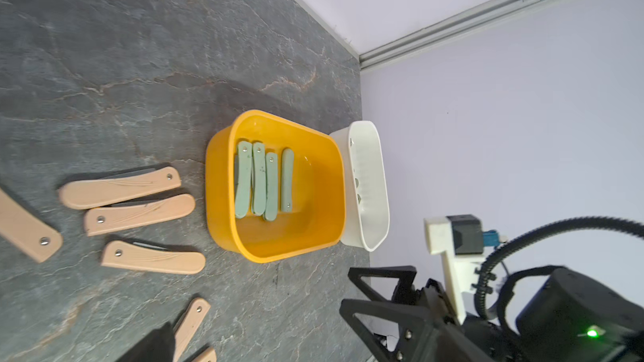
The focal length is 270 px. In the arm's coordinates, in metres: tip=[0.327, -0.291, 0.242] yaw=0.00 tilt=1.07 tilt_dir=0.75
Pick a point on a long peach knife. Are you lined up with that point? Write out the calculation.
Long peach knife: at (90, 193)
Where the gripper would land if it went straight down: (85, 286)
Error right in the image ≈ -0.008 m
Error up in the image ≈ 0.073 m
Image right, in the arm's axes = (cos(yaw), sin(yaw)) = (cos(0.00), sin(0.00)) = (1.000, 0.000)
Image up, in the arm's axes = (-sin(yaw), cos(yaw)) = (0.000, 1.000)
Move = error right × image right + error up × image up = -0.008 × (1.000, 0.000) + 0.073 × (0.000, 1.000) = (-0.008, 0.073) m
Target = tip + move = (0.327, -0.291) + (-0.008, 0.073) = (0.319, -0.218) m
Distance to move = √((-0.008)² + 0.073²) = 0.073 m
Lined up (within 0.02 m)? 0.073 ≥ 0.02, so no
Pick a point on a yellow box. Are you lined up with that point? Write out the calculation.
Yellow box: at (307, 229)
Where the gripper would land if it went straight down: (85, 286)
Error right in the image ≈ 0.289 m
Error up in the image ≈ 0.054 m
Image right, in the arm's axes = (cos(yaw), sin(yaw)) = (cos(0.00), sin(0.00)) = (1.000, 0.000)
Image up, in the arm's axes = (-sin(yaw), cos(yaw)) = (0.000, 1.000)
Move = error right × image right + error up × image up = 0.289 × (1.000, 0.000) + 0.054 × (0.000, 1.000) = (0.289, 0.054) m
Target = tip + move = (0.327, -0.291) + (0.289, 0.054) = (0.616, -0.237) m
Distance to move = √(0.289² + 0.054²) = 0.294 m
Lined up (within 0.02 m)? 0.294 ≥ 0.02, so no
